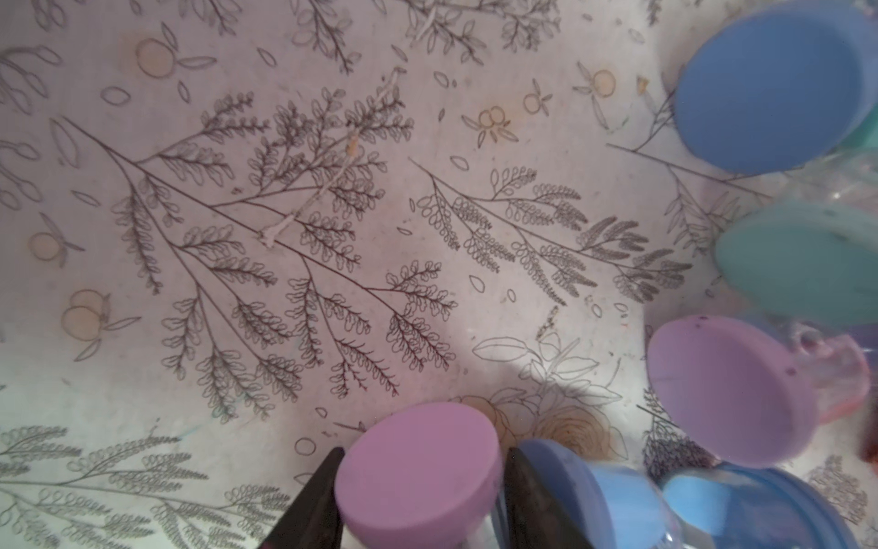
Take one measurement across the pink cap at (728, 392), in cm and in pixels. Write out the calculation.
Physical size ≈ 4.0 cm
Edge pixels: (695, 441), (767, 335)
Size in the image = sqrt((767 - 695)^2 + (441 - 335)^2) = 128 px
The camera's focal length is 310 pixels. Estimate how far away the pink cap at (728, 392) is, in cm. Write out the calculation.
Distance = focal length * physical size / size in the image = 310 * 4.0 / 128 = 9.7 cm
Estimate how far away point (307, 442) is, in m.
0.097
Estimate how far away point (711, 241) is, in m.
0.116
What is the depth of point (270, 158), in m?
0.087
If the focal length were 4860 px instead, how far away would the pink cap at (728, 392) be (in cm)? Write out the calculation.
Distance = focal length * physical size / size in the image = 4860 * 4.0 / 128 = 151.9 cm
